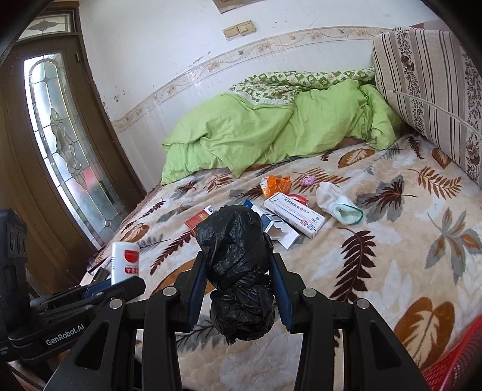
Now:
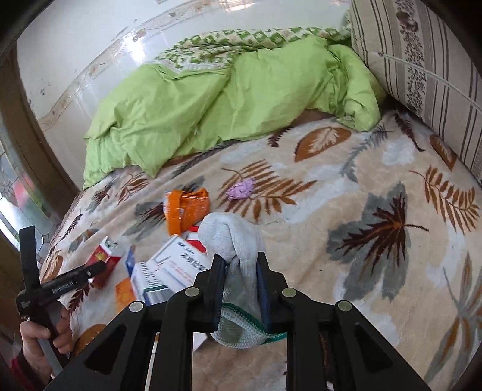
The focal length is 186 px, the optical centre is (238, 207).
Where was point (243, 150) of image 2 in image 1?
[305, 162]
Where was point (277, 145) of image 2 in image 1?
[327, 160]
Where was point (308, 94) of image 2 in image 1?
[346, 125]
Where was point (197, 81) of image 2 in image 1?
[270, 112]
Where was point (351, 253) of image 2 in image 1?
[369, 205]
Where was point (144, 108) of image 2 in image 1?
[233, 127]
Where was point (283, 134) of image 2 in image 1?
[330, 154]
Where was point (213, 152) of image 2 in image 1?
[283, 163]
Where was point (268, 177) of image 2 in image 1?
[323, 175]
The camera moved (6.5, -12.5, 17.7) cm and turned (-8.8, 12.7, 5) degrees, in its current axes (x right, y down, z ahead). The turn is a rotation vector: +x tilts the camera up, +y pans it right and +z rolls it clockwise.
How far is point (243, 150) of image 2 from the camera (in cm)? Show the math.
Same point in image 1: (305, 162)
Lens distortion: too large to triangulate
Depth by eye: about 39.9 cm
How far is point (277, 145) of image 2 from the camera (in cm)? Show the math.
Same point in image 1: (327, 160)
Lens distortion: too large to triangulate
Depth by eye: about 37.6 cm
